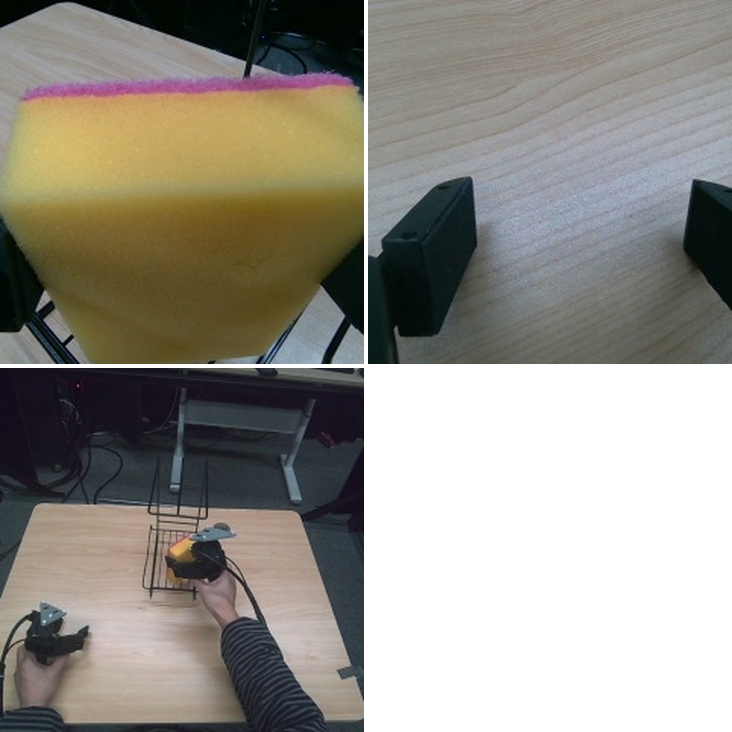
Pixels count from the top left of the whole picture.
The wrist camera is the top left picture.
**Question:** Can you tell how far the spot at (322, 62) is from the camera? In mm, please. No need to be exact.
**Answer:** ~1634 millimetres.

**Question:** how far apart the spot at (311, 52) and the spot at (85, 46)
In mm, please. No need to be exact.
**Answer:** ~1577 millimetres.

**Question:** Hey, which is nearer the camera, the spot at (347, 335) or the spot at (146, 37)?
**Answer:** The spot at (347, 335).

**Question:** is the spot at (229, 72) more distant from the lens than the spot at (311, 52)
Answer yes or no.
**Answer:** No.

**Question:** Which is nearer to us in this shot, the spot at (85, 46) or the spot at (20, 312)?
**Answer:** The spot at (20, 312).

